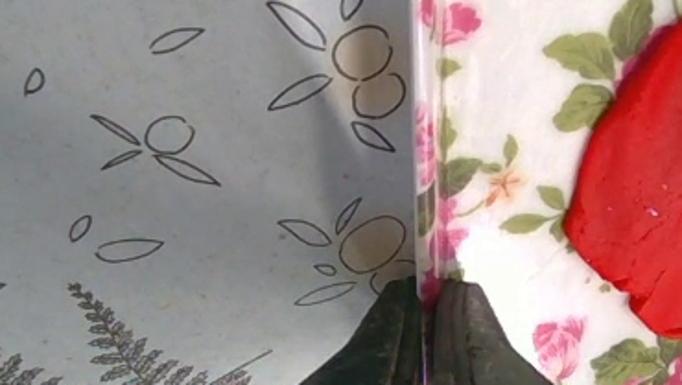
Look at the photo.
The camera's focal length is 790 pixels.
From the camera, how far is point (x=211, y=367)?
14.8 centimeters
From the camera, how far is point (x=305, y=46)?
11.9 centimeters
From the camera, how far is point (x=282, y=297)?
14.3 centimeters
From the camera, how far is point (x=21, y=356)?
13.5 centimeters
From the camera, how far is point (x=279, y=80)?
12.1 centimeters
